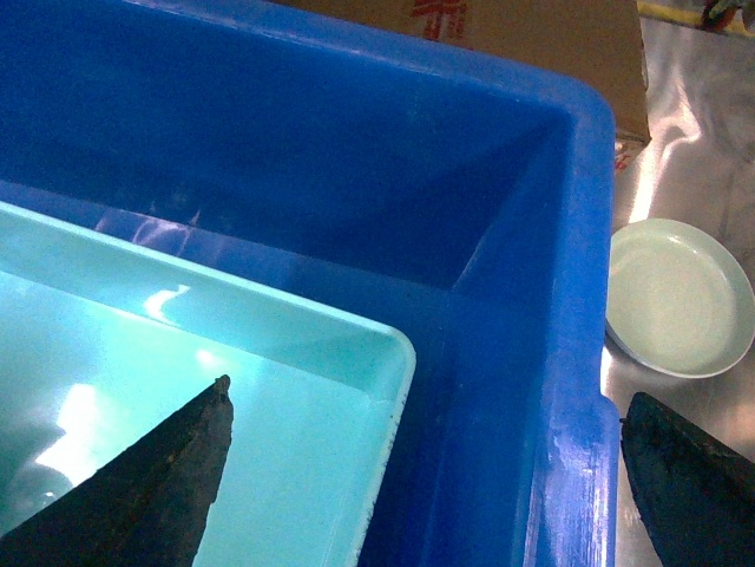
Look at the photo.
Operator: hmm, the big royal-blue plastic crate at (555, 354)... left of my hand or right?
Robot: right
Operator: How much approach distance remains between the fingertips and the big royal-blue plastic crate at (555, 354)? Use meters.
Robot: 0.026
